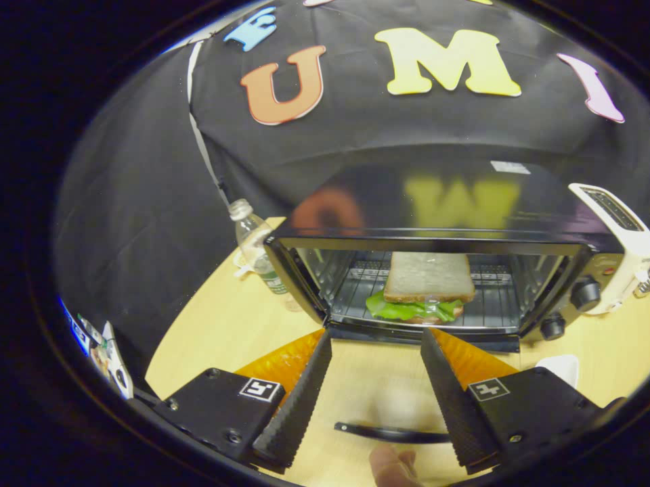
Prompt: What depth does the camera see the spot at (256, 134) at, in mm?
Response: 543

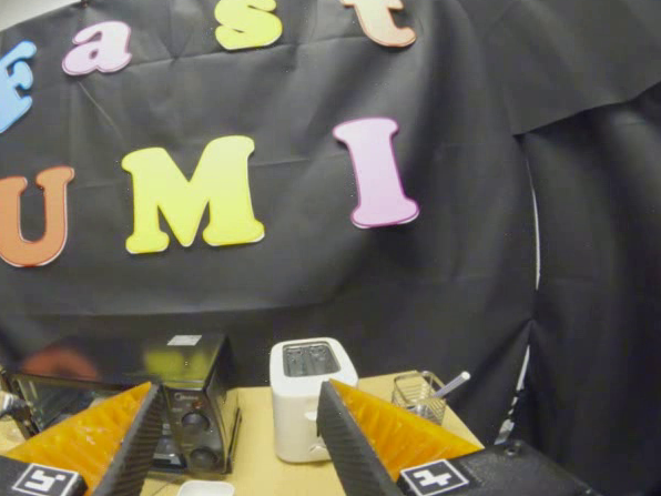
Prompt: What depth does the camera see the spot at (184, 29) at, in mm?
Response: 779

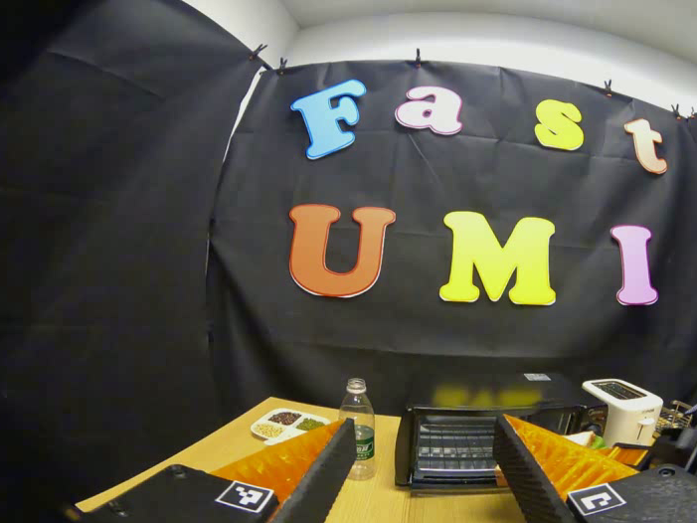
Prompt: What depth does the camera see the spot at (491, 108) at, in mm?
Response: 879

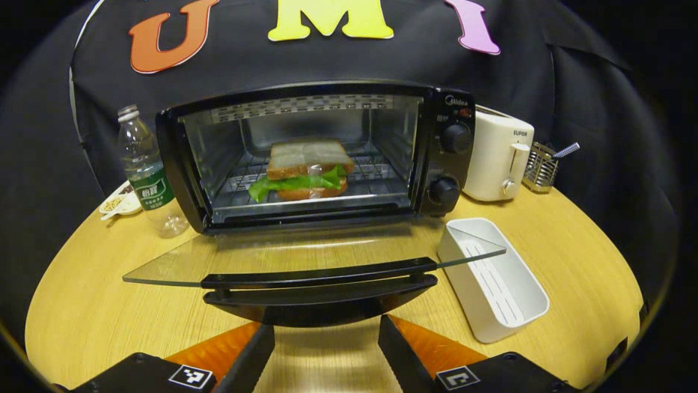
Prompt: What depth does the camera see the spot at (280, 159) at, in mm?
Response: 270

